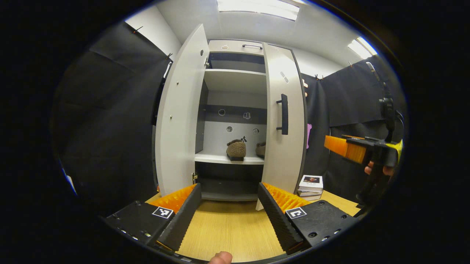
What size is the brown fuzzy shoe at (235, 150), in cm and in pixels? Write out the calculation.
True span ≈ 7.7 cm
Opposite edges: (226, 150), (245, 150)
Span in the image = 245 - 226 = 19 px
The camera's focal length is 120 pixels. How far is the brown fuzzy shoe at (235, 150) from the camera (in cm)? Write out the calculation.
Distance = focal length × true span / span in the image = 120 × 7.7 / 19 = 48.6 cm
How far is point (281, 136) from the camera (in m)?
0.322
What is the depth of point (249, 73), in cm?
46.4
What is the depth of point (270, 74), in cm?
31.5
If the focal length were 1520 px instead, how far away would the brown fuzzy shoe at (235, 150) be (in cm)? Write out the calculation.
Distance = focal length × true span / span in the image = 1520 × 7.7 / 19 = 616.0 cm
